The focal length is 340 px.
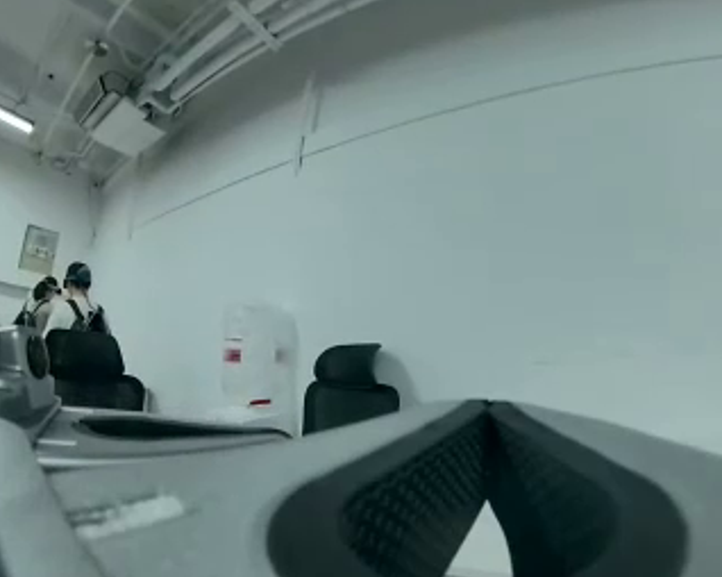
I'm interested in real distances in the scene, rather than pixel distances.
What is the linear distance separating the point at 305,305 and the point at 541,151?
1.26 metres

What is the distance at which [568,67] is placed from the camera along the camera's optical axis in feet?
3.43

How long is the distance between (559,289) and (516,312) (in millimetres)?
169

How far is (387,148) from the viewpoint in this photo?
156.3 cm

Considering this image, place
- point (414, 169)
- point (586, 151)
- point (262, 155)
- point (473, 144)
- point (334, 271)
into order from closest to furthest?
point (586, 151)
point (473, 144)
point (414, 169)
point (334, 271)
point (262, 155)

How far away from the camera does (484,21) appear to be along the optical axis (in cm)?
134.6

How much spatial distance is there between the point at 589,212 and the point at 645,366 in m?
0.55

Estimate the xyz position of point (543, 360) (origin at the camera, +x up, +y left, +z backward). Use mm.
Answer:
(-256, -575, -1013)

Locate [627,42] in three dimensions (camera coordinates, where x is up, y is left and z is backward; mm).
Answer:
(1027, -1038, -883)

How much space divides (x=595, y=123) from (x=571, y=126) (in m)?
0.10

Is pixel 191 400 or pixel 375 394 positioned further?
pixel 191 400

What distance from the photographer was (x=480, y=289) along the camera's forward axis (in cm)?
118.2

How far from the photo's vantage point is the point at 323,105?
6.387ft

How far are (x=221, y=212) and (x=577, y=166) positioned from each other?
2207 millimetres

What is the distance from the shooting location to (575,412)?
92.8cm

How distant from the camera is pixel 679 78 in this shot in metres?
0.74

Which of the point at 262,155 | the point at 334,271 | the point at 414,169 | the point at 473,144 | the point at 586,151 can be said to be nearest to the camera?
the point at 586,151

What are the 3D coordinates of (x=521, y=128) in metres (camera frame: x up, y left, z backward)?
(0.637, -0.607, -1.153)

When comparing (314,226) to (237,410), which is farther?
(314,226)

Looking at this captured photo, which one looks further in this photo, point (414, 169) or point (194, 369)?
point (194, 369)

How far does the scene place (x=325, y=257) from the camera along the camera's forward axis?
168.1 cm

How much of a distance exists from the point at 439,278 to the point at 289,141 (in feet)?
4.47

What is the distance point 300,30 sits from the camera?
1670 mm
